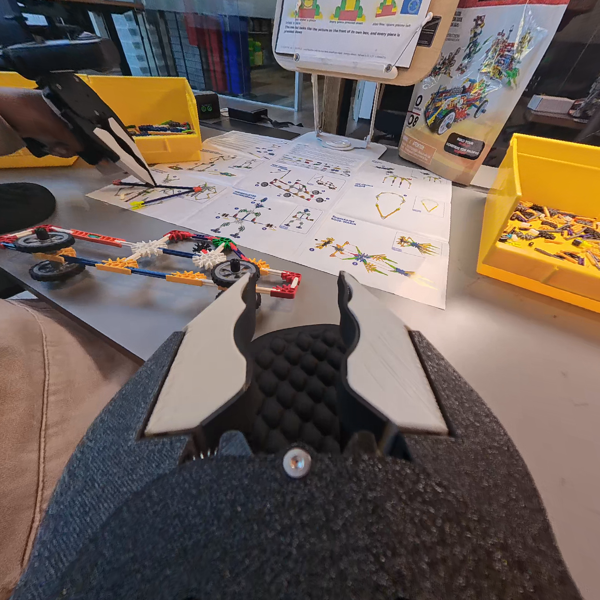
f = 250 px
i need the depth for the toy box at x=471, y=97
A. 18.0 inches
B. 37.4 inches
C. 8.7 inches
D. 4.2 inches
A

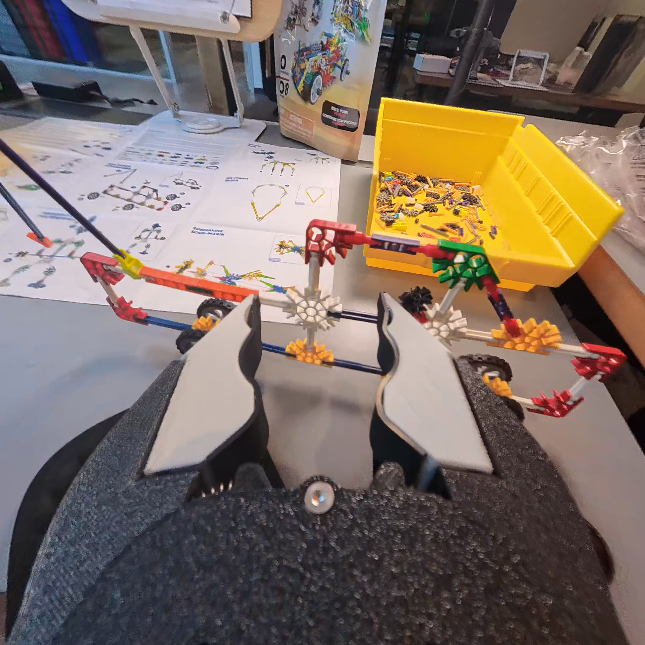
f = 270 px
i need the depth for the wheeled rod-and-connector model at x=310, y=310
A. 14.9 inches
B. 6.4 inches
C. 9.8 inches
B

